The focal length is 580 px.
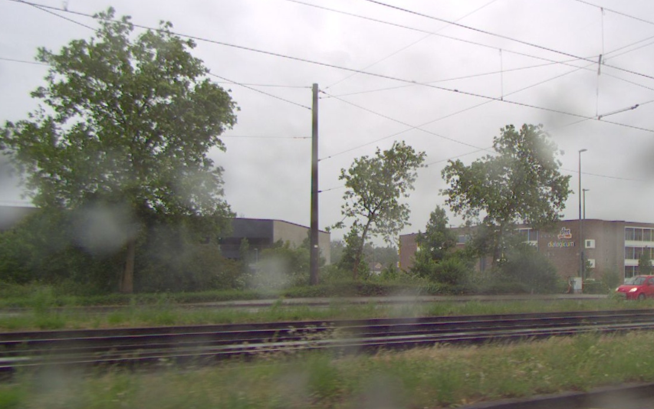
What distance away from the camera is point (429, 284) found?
1395 inches

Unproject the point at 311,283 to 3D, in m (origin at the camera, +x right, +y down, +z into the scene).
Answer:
(-0.83, 4.25, 32.44)

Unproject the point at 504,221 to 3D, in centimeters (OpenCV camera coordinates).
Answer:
(1286, 109, 4096)

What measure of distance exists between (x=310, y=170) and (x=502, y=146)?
46.4 feet

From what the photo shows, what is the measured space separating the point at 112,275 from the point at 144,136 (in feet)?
27.6

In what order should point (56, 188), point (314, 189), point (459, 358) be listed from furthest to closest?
point (314, 189), point (56, 188), point (459, 358)

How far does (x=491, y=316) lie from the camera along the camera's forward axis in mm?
15282

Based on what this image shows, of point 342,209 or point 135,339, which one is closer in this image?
point 135,339

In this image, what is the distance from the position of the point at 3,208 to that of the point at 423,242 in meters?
63.5

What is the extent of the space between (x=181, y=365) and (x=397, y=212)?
3069 cm

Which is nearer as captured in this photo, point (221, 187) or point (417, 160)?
point (221, 187)

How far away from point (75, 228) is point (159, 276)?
4.60 meters

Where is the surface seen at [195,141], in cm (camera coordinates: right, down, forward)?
(-676, -310, 3190)

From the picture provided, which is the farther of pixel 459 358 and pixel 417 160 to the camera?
pixel 417 160

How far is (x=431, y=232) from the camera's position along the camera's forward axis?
4799cm

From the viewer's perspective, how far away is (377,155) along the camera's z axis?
34351 mm

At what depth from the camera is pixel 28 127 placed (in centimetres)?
2797

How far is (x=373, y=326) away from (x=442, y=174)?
1064 inches

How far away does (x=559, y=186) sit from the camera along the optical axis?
122 feet

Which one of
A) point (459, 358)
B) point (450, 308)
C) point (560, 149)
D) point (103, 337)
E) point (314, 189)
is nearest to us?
point (459, 358)

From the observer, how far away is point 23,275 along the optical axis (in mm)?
34597

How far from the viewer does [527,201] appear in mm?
36429

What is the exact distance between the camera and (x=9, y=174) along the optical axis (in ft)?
102
